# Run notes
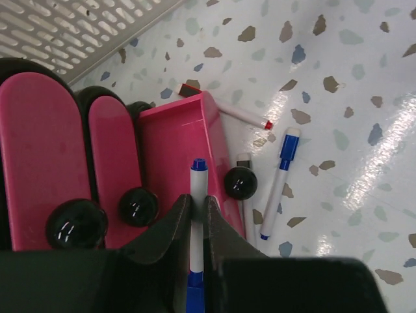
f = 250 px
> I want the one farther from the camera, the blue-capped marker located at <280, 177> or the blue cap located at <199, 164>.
The blue-capped marker
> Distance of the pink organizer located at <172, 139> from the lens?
About 27.0 cm
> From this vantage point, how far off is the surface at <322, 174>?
About 23.7 cm
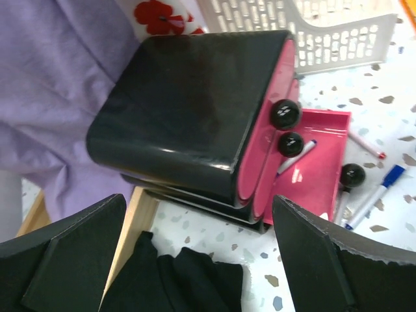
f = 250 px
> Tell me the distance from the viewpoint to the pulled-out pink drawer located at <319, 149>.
About 35.8 cm
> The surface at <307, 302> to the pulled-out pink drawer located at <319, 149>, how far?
About 29.4 cm
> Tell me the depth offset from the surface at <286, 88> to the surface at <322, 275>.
About -19.2 cm
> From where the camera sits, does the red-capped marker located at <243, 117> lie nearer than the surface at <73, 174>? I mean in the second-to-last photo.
No
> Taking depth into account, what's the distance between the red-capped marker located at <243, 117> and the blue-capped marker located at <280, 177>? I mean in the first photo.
About 7.0 cm
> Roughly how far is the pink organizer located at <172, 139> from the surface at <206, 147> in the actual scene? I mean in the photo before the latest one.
About 3.9 cm
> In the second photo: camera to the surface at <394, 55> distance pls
About 40.0 cm
